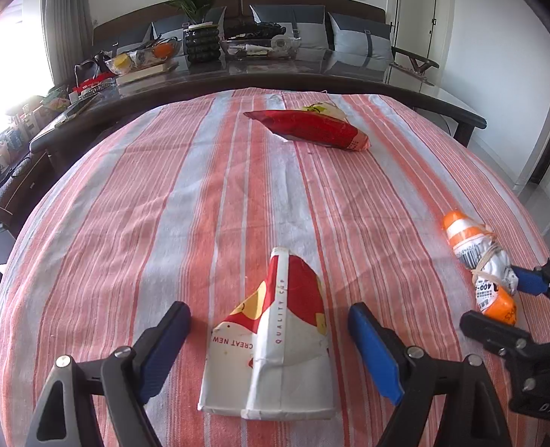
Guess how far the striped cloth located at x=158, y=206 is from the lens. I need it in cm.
16.5 cm

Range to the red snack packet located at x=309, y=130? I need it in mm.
205 mm

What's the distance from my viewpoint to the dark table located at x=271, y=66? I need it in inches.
17.1 in

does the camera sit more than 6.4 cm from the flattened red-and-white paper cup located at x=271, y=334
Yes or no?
yes

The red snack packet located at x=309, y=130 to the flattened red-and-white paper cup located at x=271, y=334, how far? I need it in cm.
18.3 cm

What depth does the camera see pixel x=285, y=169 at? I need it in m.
0.197 m

